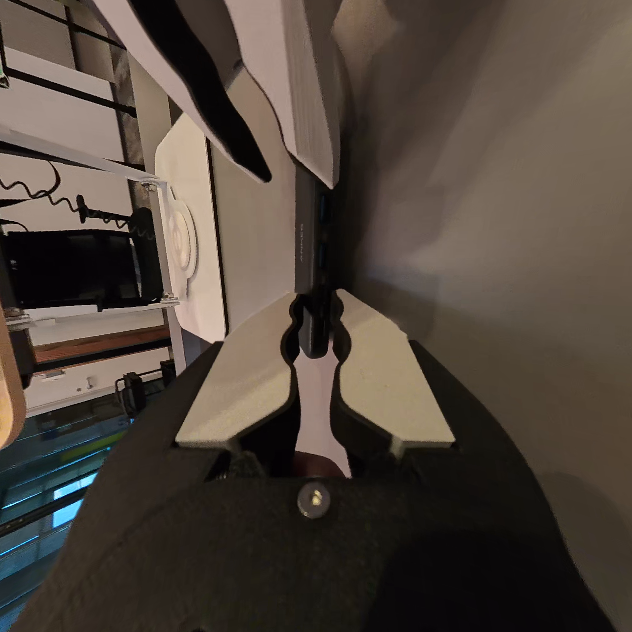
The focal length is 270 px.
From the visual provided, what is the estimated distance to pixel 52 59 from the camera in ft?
12.127

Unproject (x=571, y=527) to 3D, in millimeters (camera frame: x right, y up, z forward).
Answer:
(87, -72, 90)

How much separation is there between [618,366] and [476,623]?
81 mm

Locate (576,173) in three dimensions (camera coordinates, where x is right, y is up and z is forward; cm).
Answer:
(7.5, 4.1, 7.6)

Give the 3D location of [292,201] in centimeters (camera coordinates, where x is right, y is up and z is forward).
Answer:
(-1.5, 7.2, 16.7)

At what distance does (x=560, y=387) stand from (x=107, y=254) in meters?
2.155

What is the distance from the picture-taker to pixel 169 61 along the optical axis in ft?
0.293

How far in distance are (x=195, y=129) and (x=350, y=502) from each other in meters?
0.299

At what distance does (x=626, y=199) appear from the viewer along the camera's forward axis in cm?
7.0

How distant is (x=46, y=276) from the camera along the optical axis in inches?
58.92

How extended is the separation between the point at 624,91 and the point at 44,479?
591.4cm

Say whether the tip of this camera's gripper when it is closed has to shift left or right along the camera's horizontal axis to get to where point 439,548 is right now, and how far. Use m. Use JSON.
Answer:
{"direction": "right", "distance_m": 0.020}

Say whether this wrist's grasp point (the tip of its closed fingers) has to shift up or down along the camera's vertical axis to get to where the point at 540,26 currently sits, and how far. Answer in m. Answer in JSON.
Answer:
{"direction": "up", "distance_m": 0.073}

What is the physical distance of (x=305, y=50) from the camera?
6.9cm

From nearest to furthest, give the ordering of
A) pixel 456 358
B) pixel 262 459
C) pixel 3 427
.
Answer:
pixel 262 459
pixel 456 358
pixel 3 427

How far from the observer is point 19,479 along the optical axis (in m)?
3.590

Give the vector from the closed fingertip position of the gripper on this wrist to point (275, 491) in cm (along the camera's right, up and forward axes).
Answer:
(-0.8, -4.4, -9.3)

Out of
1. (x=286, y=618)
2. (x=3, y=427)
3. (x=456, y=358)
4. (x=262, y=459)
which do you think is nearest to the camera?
(x=286, y=618)

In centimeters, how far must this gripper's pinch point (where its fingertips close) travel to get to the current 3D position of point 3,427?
25.4

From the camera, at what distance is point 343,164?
13.4 centimetres

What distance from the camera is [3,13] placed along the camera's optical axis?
337.4 cm

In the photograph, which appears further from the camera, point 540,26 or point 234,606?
point 540,26

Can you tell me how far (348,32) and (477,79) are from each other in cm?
7.1

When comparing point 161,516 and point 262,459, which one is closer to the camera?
point 161,516

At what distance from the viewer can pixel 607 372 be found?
7.8cm

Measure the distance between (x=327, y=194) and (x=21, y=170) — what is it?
168.79 inches
